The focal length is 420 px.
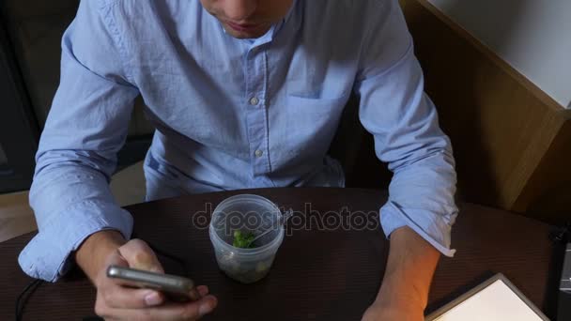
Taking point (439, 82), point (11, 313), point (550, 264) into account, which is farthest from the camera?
point (439, 82)

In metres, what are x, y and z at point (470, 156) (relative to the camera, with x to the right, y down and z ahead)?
(0.49, -0.01, 1.10)

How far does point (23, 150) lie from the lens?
1.73 meters

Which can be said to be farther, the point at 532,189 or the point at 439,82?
the point at 439,82

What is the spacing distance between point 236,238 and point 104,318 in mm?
213

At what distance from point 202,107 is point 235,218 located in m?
0.24

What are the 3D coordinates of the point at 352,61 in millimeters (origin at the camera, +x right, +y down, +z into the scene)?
(131, -193, 815)

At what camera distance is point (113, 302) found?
54cm

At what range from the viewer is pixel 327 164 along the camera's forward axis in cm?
109

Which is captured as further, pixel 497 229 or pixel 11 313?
pixel 497 229

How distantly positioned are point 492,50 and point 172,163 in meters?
0.80

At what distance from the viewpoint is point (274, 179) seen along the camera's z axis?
3.29 feet

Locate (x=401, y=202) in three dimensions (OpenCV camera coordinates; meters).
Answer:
(0.22, 0.08, 0.78)

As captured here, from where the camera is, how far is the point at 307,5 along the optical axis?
77cm

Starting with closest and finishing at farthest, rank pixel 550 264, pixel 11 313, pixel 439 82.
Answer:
pixel 11 313
pixel 550 264
pixel 439 82

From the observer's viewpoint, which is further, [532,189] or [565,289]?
[532,189]

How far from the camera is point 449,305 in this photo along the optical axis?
656mm

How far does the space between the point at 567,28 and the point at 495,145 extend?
305mm

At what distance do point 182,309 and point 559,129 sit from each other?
78cm

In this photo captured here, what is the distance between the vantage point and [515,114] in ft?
3.03

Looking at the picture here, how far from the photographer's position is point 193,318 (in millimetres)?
519

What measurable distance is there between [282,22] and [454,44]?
51cm

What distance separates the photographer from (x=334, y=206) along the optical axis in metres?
0.81
